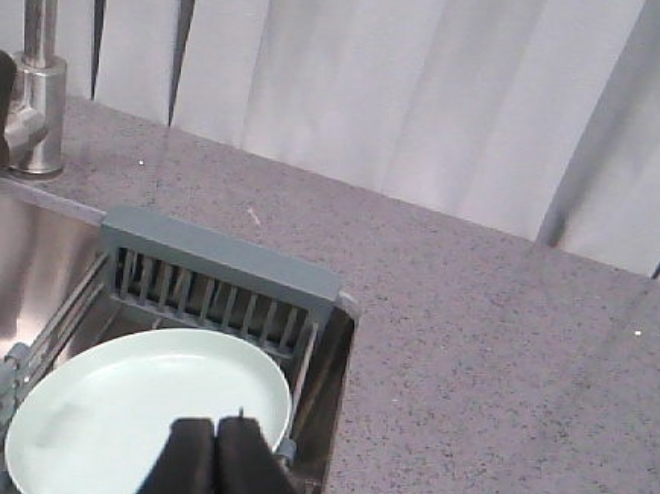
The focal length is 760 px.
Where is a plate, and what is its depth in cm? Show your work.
Location: (88, 433)
Endpoints: (13, 477), (269, 357)
Size in pixels = √((269 - 13)² + (477 - 357)²) = 283 px
Real size ≈ 18.0 cm
Depth = focal length × real size / size in pixels = 760 × 18.0 / 283 = 48.3 cm
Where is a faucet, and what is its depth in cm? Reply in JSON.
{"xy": [14, 134], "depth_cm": 55.4}
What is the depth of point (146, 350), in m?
0.55
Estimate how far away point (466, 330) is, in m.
0.57
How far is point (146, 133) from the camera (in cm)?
71.9
